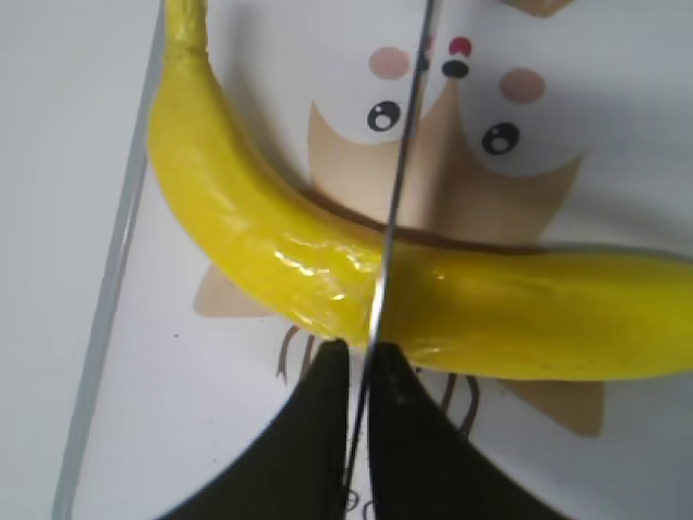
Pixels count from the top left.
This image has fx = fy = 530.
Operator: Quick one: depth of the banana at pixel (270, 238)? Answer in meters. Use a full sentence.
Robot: The range from the camera to the banana at pixel (270, 238) is 0.13 m.
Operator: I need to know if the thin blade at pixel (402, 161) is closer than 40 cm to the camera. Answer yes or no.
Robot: Yes.
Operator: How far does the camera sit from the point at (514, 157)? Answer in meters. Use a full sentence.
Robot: Looking through the camera, the point at (514, 157) is about 0.15 m away.
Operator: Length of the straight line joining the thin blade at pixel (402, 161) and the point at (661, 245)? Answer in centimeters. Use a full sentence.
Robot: As the crow flies, the thin blade at pixel (402, 161) to the point at (661, 245) is 7 cm.
